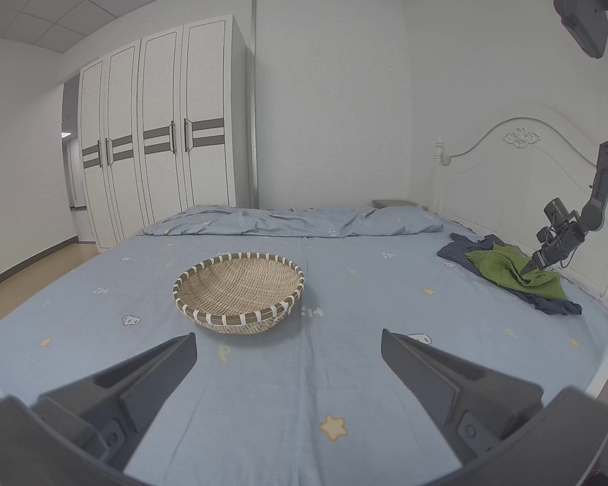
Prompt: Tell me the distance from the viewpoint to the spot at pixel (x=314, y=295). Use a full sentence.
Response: The z-distance from the camera to the spot at pixel (x=314, y=295) is 49.3 cm.

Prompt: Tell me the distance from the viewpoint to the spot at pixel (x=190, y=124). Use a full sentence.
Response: The z-distance from the camera to the spot at pixel (x=190, y=124) is 116.8 cm.

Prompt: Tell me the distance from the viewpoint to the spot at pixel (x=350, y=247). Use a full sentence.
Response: The z-distance from the camera to the spot at pixel (x=350, y=247) is 80.3 cm.

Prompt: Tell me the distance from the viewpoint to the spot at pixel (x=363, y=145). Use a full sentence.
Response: The z-distance from the camera to the spot at pixel (x=363, y=145) is 178.1 cm.

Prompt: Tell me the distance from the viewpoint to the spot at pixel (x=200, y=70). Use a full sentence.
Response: The z-distance from the camera to the spot at pixel (x=200, y=70) is 103.1 cm.

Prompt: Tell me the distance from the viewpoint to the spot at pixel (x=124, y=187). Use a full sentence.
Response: The z-distance from the camera to the spot at pixel (x=124, y=187) is 126.8 cm.

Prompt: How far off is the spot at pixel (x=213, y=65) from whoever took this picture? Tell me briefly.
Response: The depth of the spot at pixel (x=213, y=65) is 102.7 cm.

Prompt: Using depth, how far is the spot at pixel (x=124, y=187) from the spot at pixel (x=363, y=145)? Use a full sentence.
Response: A straight line from the spot at pixel (x=124, y=187) to the spot at pixel (x=363, y=145) would be 217.5 cm long.

